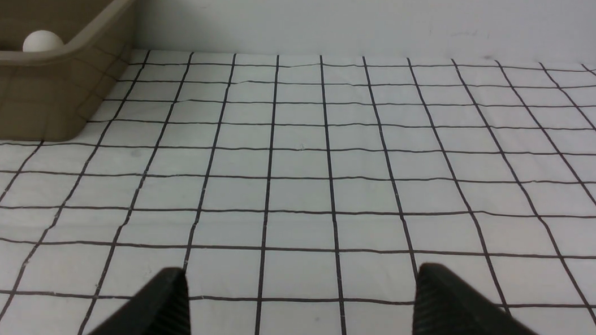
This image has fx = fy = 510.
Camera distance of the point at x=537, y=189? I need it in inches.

about 15 in

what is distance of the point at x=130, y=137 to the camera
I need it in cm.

about 44 cm

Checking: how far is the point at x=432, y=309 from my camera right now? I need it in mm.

about 107 mm

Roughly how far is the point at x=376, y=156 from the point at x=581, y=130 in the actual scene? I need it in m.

about 0.19 m

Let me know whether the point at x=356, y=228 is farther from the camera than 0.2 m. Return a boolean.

true

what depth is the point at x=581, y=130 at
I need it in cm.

about 46 cm

